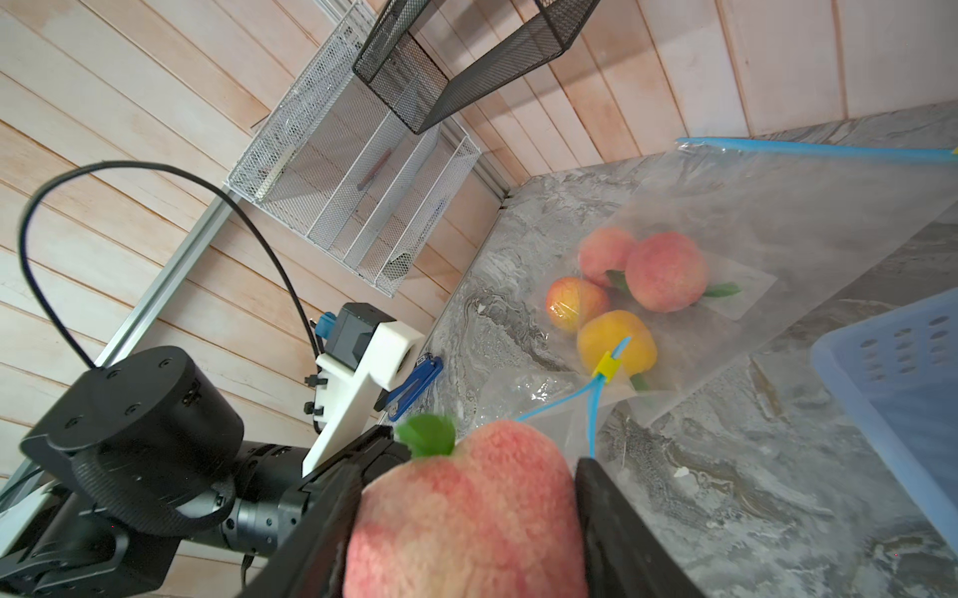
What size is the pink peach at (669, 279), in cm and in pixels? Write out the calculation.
Actual size ~ 7.7 cm
Opposite edges: (648, 237), (683, 307)
Size in pixels = sqrt((683 - 648)**2 + (307 - 237)**2) = 78 px
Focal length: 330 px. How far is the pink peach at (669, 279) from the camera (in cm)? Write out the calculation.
Distance = focal length * actual size / size in pixels = 330 * 7.7 / 78 = 32.6 cm
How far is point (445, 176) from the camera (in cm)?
66.9
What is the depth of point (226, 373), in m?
0.64
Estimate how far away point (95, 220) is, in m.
0.51
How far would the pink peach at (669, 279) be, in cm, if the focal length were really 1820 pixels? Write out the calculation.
Distance = focal length * actual size / size in pixels = 1820 * 7.7 / 78 = 179.7 cm
